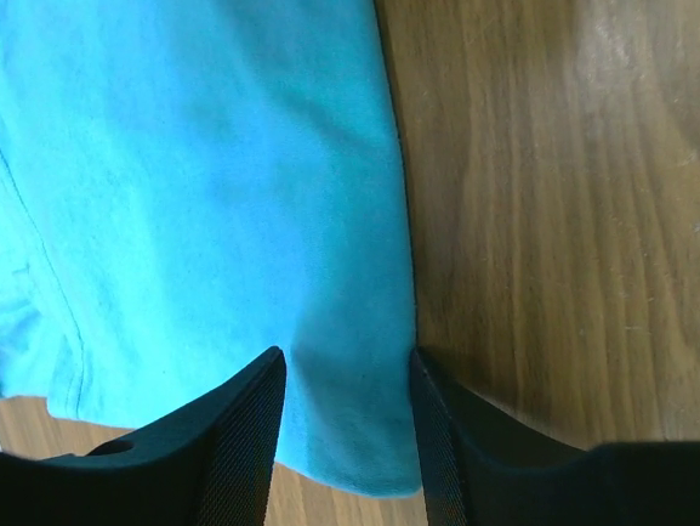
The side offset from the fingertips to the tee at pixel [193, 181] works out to 6 centimetres to the left.
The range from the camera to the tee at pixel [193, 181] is 17 centimetres.
